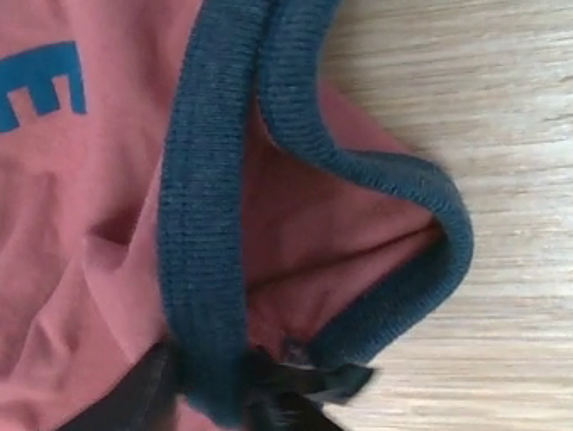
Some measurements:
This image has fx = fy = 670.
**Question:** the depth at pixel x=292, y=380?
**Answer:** roughly 14.1 centimetres

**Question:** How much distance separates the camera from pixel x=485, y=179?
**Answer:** roughly 15.1 centimetres

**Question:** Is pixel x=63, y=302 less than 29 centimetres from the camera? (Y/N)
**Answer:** Y

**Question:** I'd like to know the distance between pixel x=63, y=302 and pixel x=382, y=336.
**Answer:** roughly 8.1 centimetres

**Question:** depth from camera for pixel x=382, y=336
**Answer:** roughly 15.2 centimetres

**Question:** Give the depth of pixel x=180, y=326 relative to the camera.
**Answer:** roughly 12.9 centimetres

